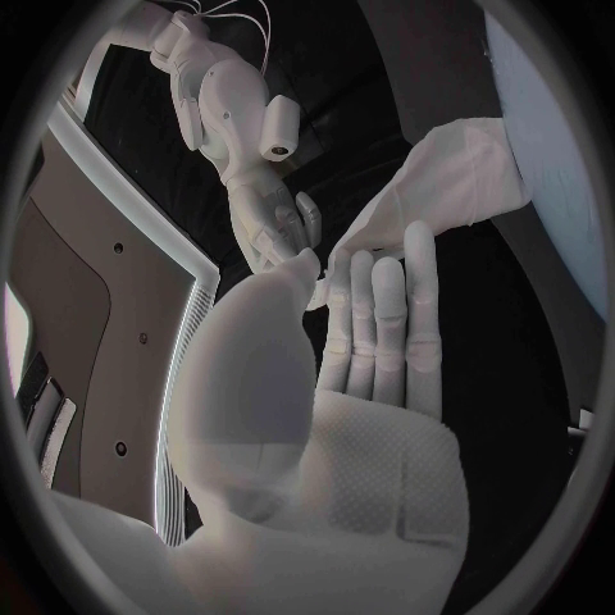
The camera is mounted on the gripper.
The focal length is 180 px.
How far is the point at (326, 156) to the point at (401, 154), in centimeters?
about 44.3 cm
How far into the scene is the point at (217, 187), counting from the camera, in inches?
about 39.2 in
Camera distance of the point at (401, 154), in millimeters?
about 698 mm
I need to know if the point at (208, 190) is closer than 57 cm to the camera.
no
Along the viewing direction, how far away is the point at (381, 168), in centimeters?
about 75.8 cm
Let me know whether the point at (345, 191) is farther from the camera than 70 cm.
yes
